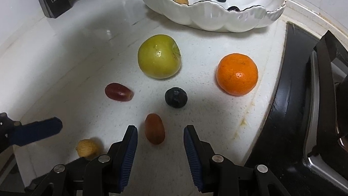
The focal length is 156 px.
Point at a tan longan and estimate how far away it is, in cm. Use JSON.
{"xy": [87, 148], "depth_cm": 11.9}
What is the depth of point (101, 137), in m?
0.14
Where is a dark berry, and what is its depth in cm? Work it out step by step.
Pixel: (175, 97)
Opposite edges: (164, 98), (187, 98)
Apparent size = 187 - 164 = 23 px
Real size ≈ 2.2 cm
Distance = focal length · real size / apparent size = 156 · 2.2 / 23 = 14.9 cm
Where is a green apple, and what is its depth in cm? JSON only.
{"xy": [159, 56], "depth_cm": 14.9}
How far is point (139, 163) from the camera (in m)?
0.12
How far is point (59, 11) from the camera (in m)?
0.44
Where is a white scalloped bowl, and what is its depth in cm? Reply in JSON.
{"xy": [241, 21], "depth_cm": 16.4}
